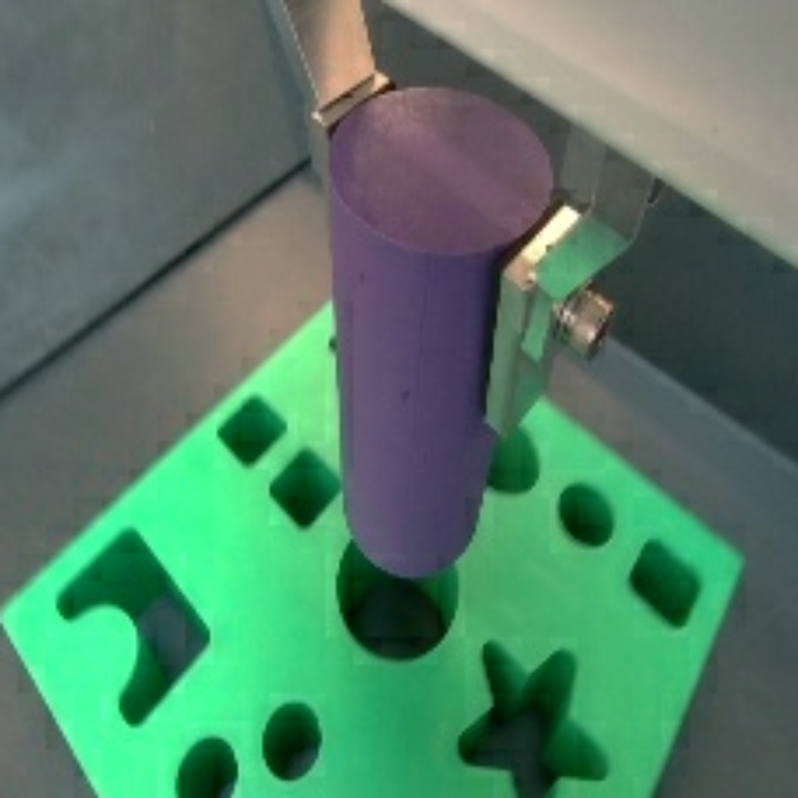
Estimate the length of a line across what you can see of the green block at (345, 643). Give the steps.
Physical size ≈ 24.6 cm
Opposite edges: (87, 531), (655, 778)
Size in the image = √((655 − 87)² + (778 − 531)²) = 619 px
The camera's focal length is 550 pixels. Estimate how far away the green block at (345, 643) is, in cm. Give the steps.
Distance from the camera = focal length × physical size / size in the image = 550 × 24.6 / 619 = 21.9 cm
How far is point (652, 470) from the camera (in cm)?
32.6
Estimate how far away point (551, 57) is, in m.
0.08
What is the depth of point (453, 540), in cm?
16.6
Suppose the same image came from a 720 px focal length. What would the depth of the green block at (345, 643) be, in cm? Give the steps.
Distance from the camera = focal length × physical size / size in the image = 720 × 24.6 / 619 = 28.6 cm
